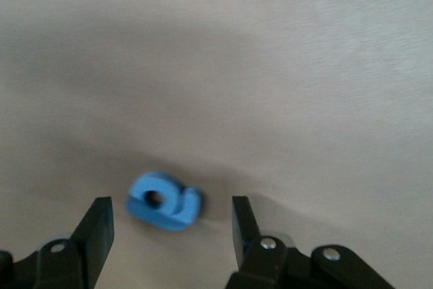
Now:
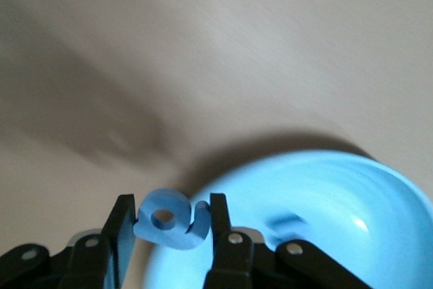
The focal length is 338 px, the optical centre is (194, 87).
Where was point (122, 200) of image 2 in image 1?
on the gripper
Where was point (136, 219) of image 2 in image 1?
on the gripper
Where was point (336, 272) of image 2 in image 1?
on the gripper
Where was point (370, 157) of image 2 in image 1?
out of view
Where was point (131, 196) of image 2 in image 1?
on the gripper
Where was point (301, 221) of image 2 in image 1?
out of view
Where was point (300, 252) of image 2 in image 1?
on the gripper
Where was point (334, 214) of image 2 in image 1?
out of view
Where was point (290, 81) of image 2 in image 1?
out of view
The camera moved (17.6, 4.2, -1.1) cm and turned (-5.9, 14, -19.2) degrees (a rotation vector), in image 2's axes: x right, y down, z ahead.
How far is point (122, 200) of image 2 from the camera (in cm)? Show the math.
In image 1: it moves with the camera, so can't triangulate
Depth: about 14.8 cm
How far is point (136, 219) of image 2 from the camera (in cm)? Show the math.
In image 1: it moves with the camera, so can't triangulate
Depth: about 15.0 cm
